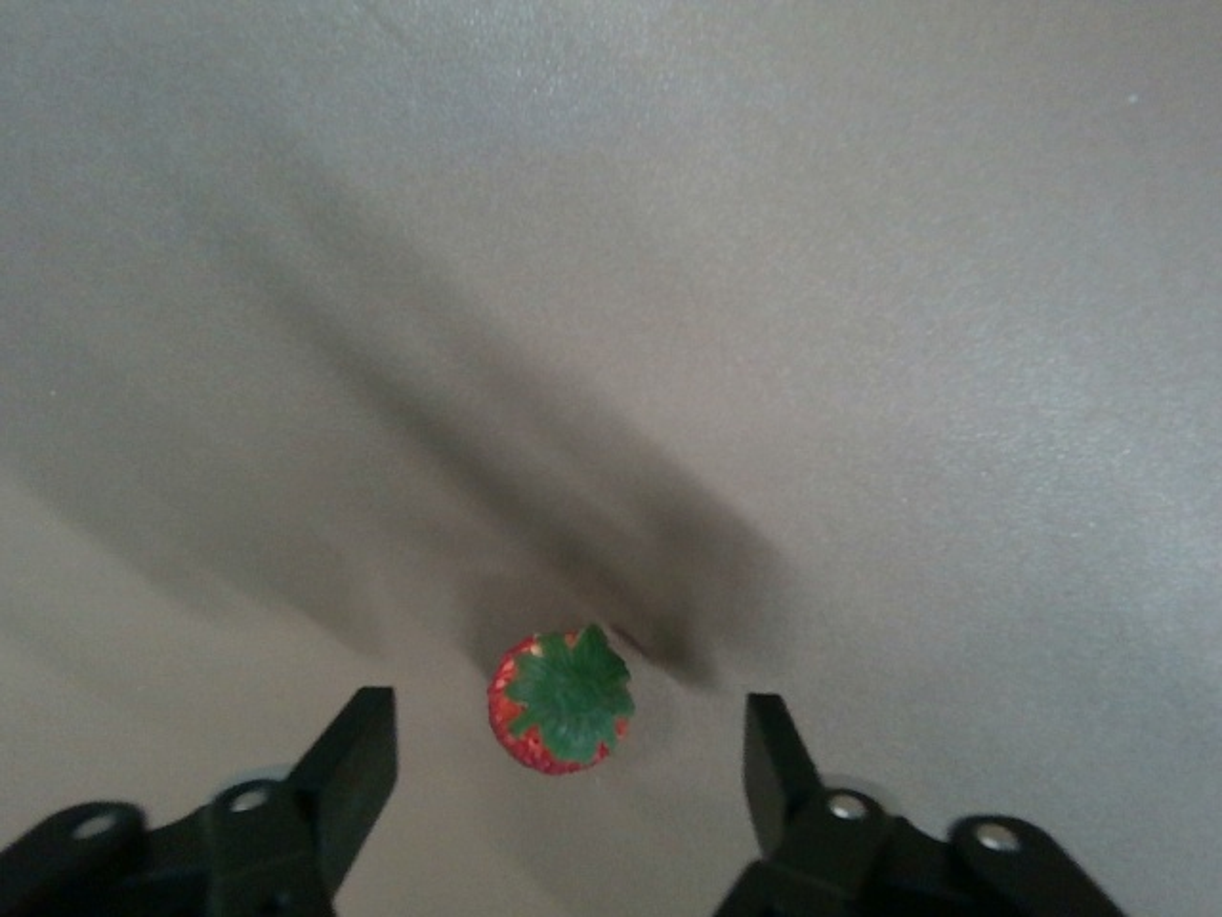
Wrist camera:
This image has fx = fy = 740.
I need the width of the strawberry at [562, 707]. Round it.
3 cm
